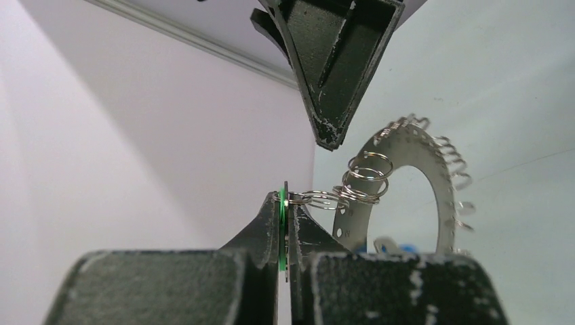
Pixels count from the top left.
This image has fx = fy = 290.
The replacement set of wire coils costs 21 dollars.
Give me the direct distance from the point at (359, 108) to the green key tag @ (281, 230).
685 mm.
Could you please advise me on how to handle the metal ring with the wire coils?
Please hold it gently by its flat metal part and avoid snagging or bending the wire coils.
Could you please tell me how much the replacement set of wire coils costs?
21 dollars
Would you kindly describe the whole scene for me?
The photo looks past a gripper's dark fingers toward a pale, plain background. A flat metal ring with wire coils along it is in view, along with a thin green item near the fingers. Another dark, angular piece of equipment reaches in from the top.
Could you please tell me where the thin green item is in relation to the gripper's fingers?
The thin green item is between the tips of the gripper's dark fingers.
